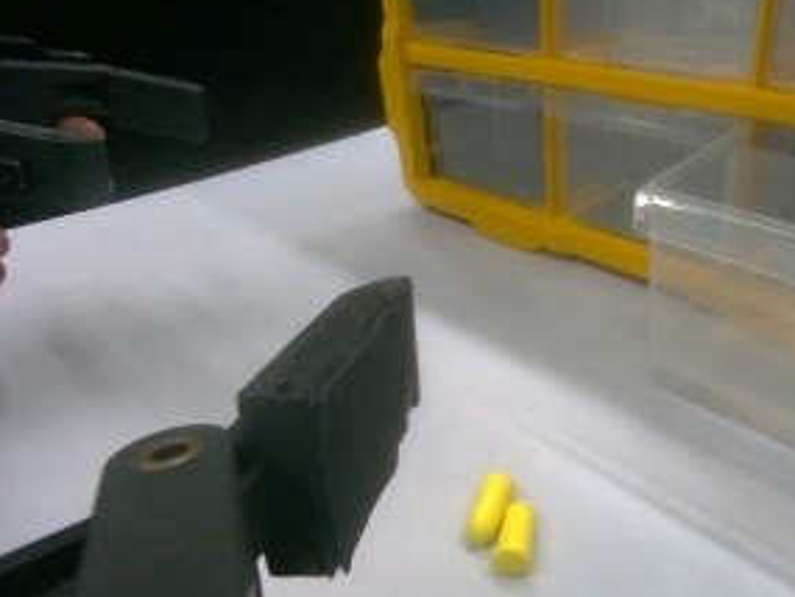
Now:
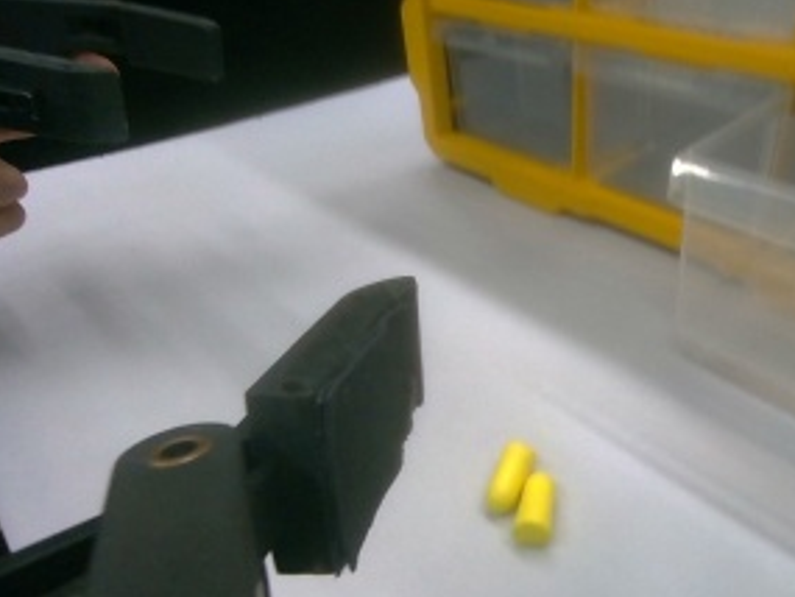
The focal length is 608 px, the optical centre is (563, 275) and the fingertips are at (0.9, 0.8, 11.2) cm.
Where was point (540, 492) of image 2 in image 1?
[520, 521]
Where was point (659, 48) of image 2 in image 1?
[625, 90]
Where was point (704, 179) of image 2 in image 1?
[668, 209]
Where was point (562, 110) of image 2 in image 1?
[535, 151]
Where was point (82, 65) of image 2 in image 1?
[71, 134]
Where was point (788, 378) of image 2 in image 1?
[762, 400]
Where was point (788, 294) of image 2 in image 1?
[759, 318]
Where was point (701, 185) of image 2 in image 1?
[666, 215]
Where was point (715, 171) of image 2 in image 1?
[679, 201]
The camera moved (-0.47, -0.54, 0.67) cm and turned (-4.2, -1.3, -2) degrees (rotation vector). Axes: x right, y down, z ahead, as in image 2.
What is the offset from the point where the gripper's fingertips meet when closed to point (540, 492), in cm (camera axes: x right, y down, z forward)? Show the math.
In image 1: (520, 521)
Lens distortion: small
With the camera's turn undone = (520, 521) rotated by (4.2, 1.3, 2) degrees = (527, 469)
Disparity in y = 469 - 492 = -23 px
Pixels from centre = 469 - 275 = 194 px
Depth = (focal length × move down - pixels from centre × move ahead) / disparity = (608 × (-0.54) - 194 × 0.67) / (-23) = (-328.32 - 129.98) / (-23) = -458.3 / (-23) = 19.9 cm
Right of the camera = (x - centre x) × depth / focal length = (540 - 563) × 19.9 / 608 = -0.8 cm
Down from the camera = (y - centre y) × depth / focal length = (492 - 275) × 19.9 / 608 = 7.1 cm
Offset = (right, down, depth) - fingertips = (-0.8, 7.1, 19.9) - (0.9, 0.8, 11.2) = (-1.7, 6.3, 8.7) cm
Between the fingers? no
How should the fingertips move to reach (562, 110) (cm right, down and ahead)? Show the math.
In image 1: (535, 151)
Lens distortion: small
With the camera's turn undone = (535, 151) rotated by (4.2, 1.3, 2) degrees = (554, 103)
Disparity in x = 554 - 562 = -8 px, too small to triangulate
Depth ≈ 35.7 cm
Right of the camera = (x - centre x) × depth / focal length = (562 - 563) × 35.7 / 608 = -0.1 cm
Down from the camera = (y - centre y) × depth / focal length = (110 - 275) × 35.7 / 608 = -9.7 cm
Offset = (right, down, depth) - fingertips = (-0.1, -9.7, 35.7) - (0.9, 0.8, 11.2) = (-1.0, -10.5, 24.5) cm
Between the fingers? no
